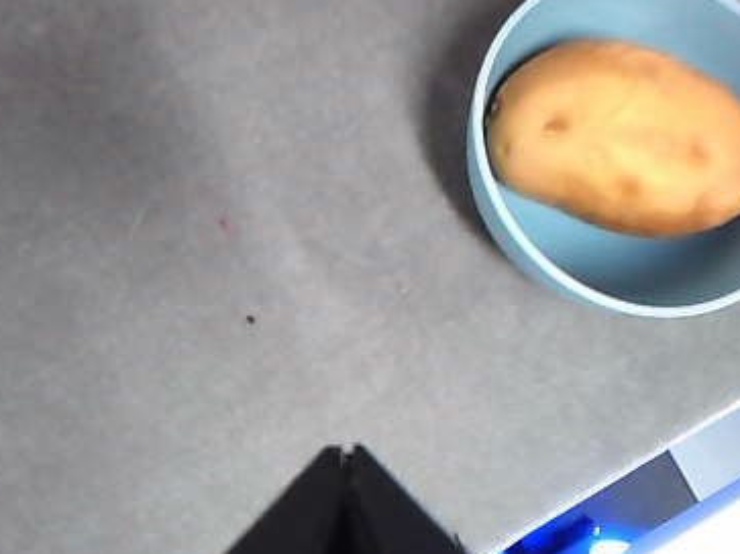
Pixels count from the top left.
A stop to keep the potato from being dragged toward the gripper should go on which side of the potato, right or left, in the camera's view?
Left
Which gripper side, right or left, should face away from the potato for a sideways push, as the camera sees it?
Left
Which way should I slide the crop box to centre the blue bowl at <665, 9>, left or right?
Right
The blue bowl at <665, 9> should sit in the middle of the final image. Adding canvas is not allowed, only trimming: which side, left or right?
Left
